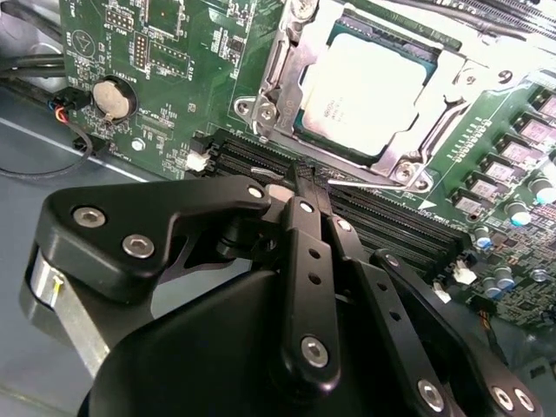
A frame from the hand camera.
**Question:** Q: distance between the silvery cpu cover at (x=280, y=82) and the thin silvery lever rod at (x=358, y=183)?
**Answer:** 0.062m

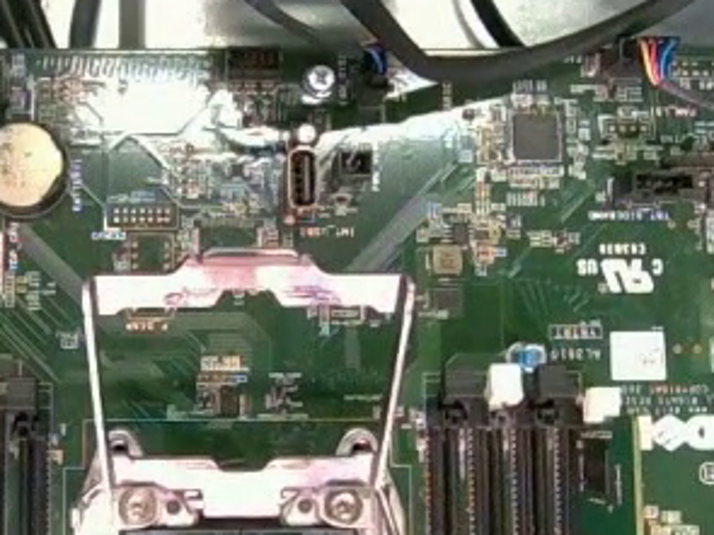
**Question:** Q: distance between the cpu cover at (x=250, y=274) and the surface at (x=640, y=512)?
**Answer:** 0.097m

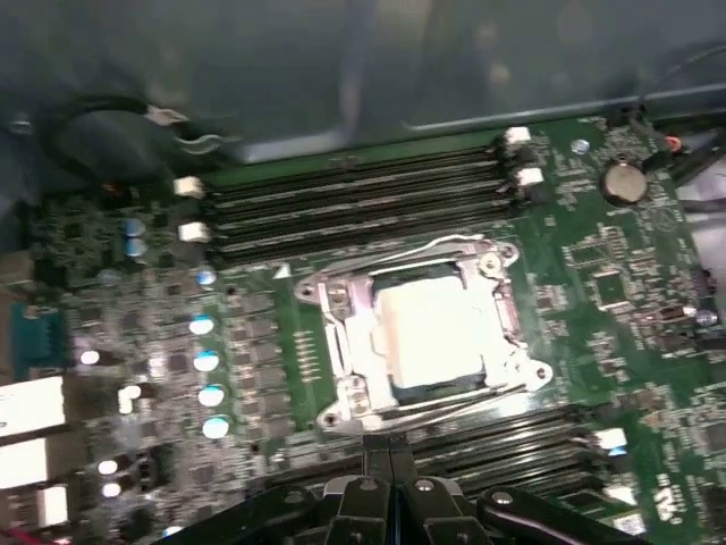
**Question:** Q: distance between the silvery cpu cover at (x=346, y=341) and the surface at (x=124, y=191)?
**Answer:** 0.119m

